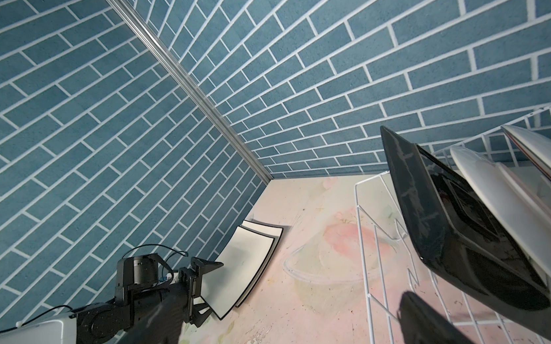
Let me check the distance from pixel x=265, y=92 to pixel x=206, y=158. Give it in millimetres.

344 millimetres

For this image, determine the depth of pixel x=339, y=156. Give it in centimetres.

65 centimetres

